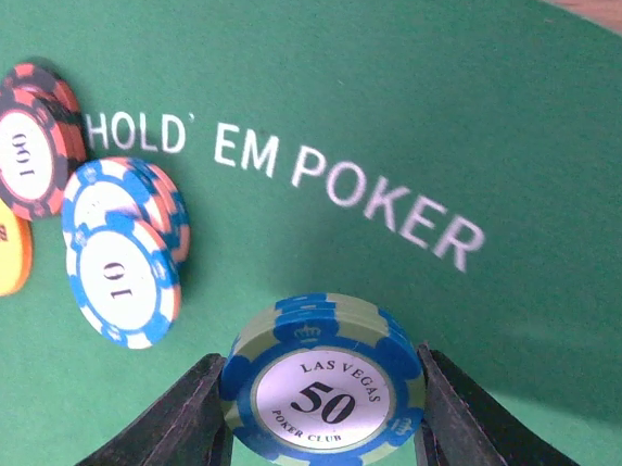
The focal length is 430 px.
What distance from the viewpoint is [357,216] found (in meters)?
0.10

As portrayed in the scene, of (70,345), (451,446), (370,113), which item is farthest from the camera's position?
(70,345)

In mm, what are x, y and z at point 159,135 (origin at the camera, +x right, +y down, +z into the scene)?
(-43, -28, 120)

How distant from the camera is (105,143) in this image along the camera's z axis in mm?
129

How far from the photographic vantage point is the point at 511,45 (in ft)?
0.27

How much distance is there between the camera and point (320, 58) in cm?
9.7

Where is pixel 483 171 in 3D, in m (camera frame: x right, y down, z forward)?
(0.036, -0.013, 0.087)

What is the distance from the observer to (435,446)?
0.269 ft

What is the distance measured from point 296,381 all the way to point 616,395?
6.5 cm

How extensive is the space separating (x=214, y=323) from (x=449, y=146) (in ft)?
0.27

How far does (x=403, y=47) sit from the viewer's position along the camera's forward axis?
0.09 metres

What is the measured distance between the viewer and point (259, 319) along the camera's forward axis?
0.08 metres

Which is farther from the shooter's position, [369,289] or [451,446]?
[369,289]

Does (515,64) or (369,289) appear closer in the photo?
(515,64)

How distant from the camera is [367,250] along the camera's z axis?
101 mm

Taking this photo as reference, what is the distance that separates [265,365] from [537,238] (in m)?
0.06

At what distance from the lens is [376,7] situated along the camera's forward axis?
0.09m

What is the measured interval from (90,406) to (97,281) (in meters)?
0.06

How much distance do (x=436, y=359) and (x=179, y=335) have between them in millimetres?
81

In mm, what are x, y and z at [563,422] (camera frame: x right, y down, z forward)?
(55, 41, 90)

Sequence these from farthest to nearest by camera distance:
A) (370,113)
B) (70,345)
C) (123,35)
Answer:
1. (70,345)
2. (123,35)
3. (370,113)

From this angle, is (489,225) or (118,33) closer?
(489,225)
